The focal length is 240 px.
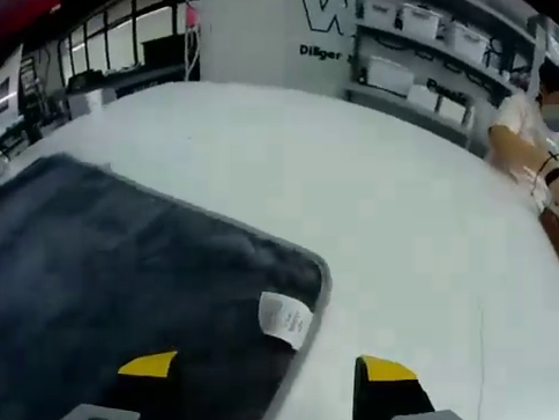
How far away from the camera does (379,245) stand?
0.24m

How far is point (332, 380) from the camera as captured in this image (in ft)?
0.44

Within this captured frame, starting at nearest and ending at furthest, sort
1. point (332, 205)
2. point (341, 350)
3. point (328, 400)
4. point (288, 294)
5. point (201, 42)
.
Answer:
point (328, 400)
point (341, 350)
point (288, 294)
point (332, 205)
point (201, 42)

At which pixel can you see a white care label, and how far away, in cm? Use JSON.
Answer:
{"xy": [285, 316], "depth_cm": 15.1}

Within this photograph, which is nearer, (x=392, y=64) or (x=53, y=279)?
(x=53, y=279)

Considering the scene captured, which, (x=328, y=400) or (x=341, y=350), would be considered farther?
(x=341, y=350)

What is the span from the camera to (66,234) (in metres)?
0.20

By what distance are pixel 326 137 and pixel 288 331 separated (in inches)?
15.96

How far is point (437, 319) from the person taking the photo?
17.6 centimetres

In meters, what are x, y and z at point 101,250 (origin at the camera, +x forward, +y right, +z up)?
(0.194, -0.177, -0.034)

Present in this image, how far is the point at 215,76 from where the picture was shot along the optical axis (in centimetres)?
254.1

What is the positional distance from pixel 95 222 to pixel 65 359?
6.38 inches

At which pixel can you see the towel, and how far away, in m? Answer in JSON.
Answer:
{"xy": [109, 293], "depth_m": 0.160}

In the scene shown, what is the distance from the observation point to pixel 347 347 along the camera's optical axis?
0.505ft

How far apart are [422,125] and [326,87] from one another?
1.03 metres

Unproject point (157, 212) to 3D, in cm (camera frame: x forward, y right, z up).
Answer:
(24.4, -13.3, 0.1)

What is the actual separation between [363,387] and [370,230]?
0.21 m

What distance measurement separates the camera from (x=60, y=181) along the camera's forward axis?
292 mm

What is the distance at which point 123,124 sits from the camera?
1.677 feet
